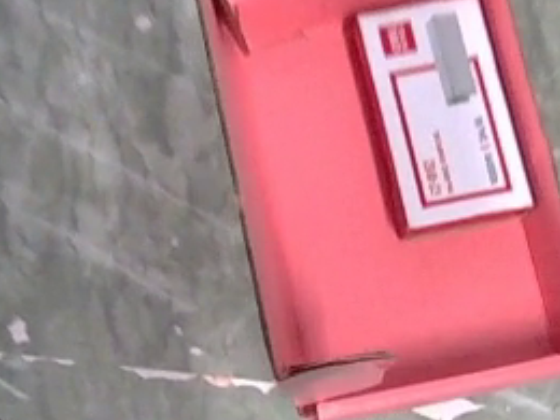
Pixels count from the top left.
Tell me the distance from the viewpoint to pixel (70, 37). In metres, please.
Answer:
0.321 metres.
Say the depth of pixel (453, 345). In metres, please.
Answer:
0.284 metres.
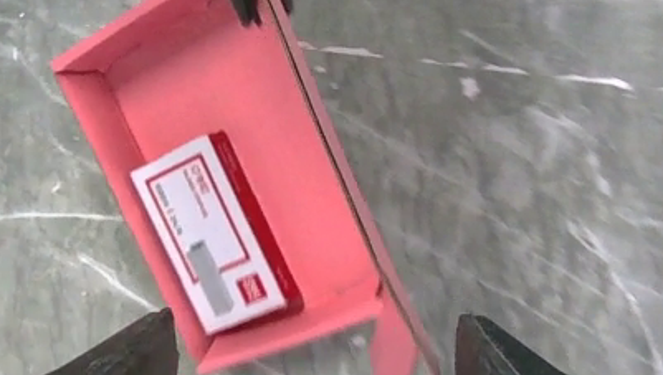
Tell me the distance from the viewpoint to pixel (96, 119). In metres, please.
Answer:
0.270 metres.
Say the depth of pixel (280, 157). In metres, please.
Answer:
0.265 metres.
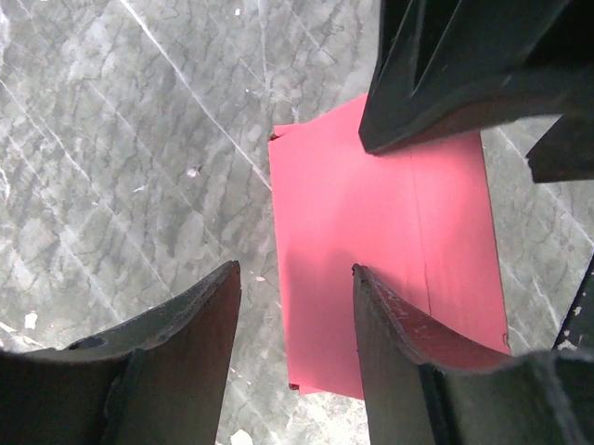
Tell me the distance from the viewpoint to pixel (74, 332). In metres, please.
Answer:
0.209 metres.
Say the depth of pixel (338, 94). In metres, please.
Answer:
0.231 metres.
